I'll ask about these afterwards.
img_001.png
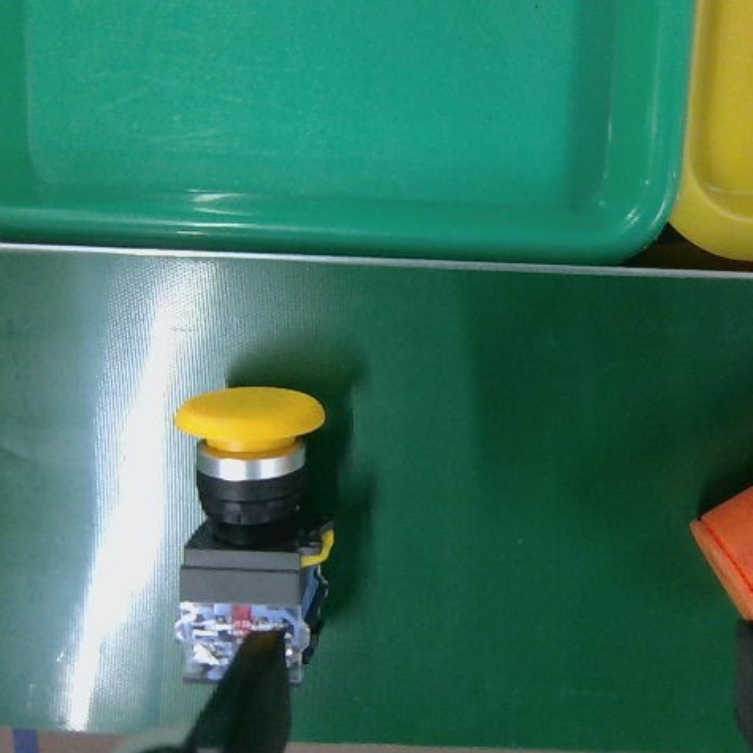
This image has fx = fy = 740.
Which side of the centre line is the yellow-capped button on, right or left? Left
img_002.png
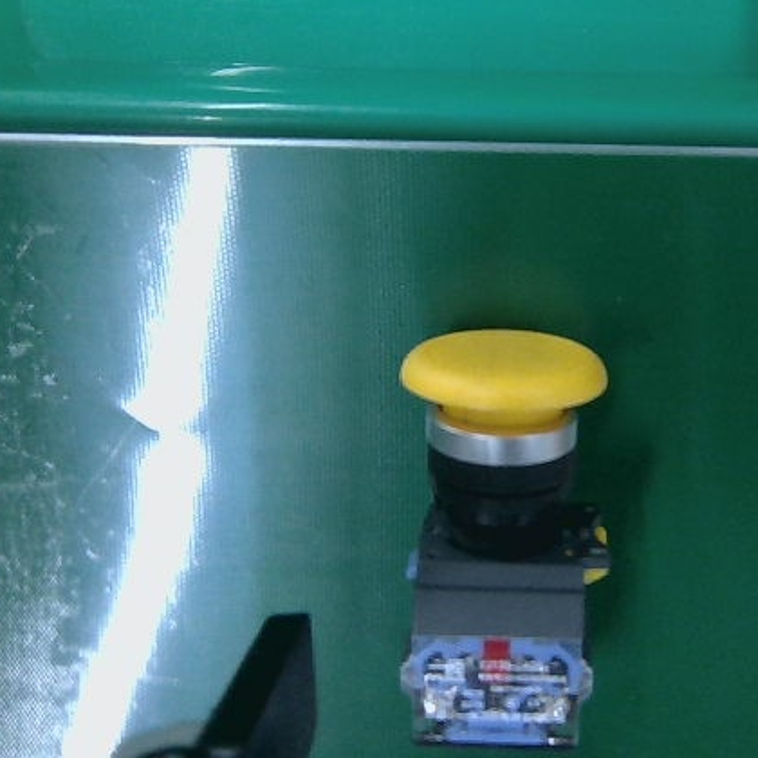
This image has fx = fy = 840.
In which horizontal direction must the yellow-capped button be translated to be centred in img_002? Left
